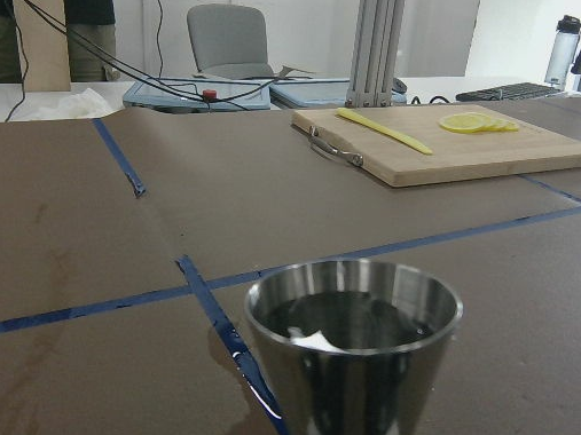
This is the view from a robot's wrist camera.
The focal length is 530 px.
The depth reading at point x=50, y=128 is 61.1cm.
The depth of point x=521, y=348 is 31.0cm.
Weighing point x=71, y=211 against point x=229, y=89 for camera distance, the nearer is point x=71, y=211.
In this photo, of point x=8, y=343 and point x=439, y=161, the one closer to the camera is point x=8, y=343.
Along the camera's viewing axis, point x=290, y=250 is 39.7cm out.
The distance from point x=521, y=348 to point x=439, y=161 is 27.9cm.
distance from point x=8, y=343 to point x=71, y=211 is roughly 16.4cm
